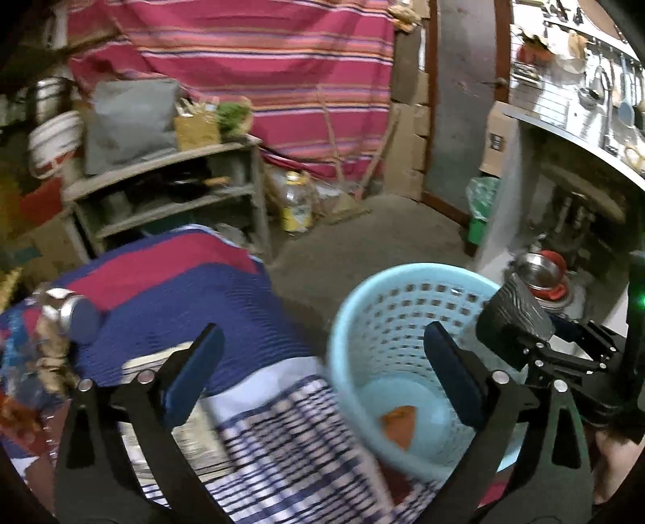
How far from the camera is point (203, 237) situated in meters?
0.36

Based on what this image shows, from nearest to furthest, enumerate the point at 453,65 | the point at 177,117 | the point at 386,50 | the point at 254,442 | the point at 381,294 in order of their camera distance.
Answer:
1. the point at 254,442
2. the point at 381,294
3. the point at 177,117
4. the point at 453,65
5. the point at 386,50

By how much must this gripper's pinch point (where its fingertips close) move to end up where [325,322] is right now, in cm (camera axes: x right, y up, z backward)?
(1.3, -20.5, -76.2)

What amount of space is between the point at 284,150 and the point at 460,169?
1.08 metres

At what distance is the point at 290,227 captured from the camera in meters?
1.24

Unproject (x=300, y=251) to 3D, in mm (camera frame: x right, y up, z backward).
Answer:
(-104, 26, -1202)

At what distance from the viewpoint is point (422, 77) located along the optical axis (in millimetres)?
1224

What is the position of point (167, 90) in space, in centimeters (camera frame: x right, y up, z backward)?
(-54.3, 58.3, -60.2)

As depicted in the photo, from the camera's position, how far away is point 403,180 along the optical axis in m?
1.68

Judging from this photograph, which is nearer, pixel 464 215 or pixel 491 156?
pixel 491 156

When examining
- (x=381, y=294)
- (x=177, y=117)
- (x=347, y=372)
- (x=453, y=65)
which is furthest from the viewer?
(x=453, y=65)

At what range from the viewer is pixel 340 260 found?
1.16 m

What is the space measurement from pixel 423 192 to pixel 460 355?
175.9 cm

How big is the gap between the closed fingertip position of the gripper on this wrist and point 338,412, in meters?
0.08

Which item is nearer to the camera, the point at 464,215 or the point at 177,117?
the point at 177,117

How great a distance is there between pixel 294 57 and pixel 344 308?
1.33 meters

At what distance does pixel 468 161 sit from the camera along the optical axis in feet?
4.11

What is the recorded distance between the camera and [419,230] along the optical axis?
1.38 meters

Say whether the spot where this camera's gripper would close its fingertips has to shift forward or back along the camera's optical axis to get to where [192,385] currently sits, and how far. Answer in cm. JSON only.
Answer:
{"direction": "back", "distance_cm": 5.7}

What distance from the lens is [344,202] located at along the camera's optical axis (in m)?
1.47

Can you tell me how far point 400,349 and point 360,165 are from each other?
140.8cm

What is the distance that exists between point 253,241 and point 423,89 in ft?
4.68

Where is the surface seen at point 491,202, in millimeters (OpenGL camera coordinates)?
(681, 217, -820)

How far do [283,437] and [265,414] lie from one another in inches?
0.95

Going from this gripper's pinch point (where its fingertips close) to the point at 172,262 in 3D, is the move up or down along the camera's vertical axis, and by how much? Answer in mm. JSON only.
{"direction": "up", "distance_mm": 27}

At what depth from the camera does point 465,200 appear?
4.535 ft

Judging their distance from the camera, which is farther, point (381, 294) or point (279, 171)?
point (279, 171)
